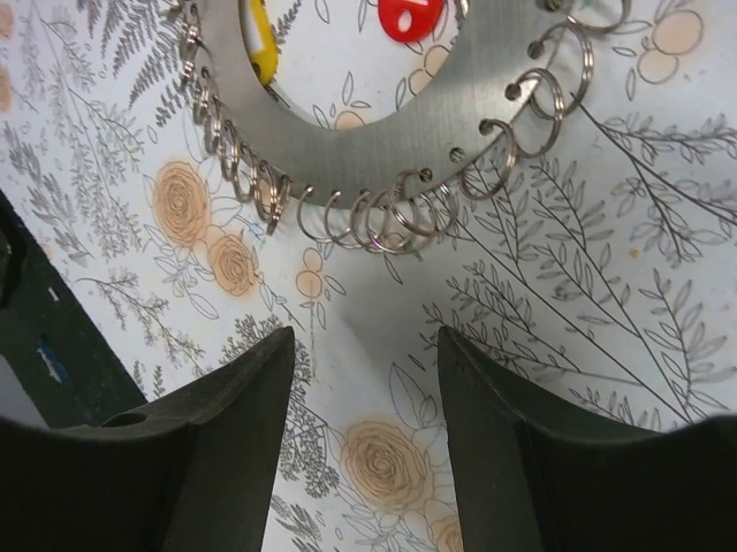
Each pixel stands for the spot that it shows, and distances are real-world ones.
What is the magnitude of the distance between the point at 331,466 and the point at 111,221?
172 millimetres

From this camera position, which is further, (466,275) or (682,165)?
(466,275)

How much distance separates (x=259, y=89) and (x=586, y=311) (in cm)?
13.9

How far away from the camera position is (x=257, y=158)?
17.9 centimetres

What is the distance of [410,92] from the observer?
0.469 feet

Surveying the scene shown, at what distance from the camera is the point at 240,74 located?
0.577 feet

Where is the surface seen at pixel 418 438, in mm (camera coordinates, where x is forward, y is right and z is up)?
(166, 18, -58)

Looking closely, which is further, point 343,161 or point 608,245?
point 343,161

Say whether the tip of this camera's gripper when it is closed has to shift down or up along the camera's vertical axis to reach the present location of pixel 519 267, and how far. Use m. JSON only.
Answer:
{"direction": "up", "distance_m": 0.023}

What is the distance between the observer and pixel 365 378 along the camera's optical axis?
6.82 inches

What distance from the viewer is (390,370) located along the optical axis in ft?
0.546

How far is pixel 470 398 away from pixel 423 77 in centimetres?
9.8

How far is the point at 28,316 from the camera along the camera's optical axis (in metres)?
0.319

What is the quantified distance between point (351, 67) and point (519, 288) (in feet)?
0.300

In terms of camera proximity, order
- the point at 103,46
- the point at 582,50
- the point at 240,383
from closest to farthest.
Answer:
1. the point at 240,383
2. the point at 582,50
3. the point at 103,46

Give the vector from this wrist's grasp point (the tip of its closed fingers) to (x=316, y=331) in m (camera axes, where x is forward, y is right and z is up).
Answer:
(0.032, -0.020, -0.001)

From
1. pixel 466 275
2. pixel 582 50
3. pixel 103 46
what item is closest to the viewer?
pixel 582 50

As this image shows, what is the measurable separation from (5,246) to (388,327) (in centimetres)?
29.1

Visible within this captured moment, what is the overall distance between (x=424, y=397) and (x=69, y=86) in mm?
242

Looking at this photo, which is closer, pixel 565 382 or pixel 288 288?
pixel 565 382

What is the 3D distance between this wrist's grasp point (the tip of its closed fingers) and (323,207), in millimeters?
53

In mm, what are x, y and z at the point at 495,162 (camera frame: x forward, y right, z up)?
(133, 37, 35)

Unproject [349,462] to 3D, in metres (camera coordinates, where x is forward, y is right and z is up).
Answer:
(0.186, -0.008, -0.075)

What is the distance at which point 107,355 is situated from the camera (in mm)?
272

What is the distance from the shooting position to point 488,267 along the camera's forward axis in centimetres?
14.0

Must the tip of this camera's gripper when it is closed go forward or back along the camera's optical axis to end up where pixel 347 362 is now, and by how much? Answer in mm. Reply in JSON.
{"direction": "forward", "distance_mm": 27}

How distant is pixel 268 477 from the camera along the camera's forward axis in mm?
113
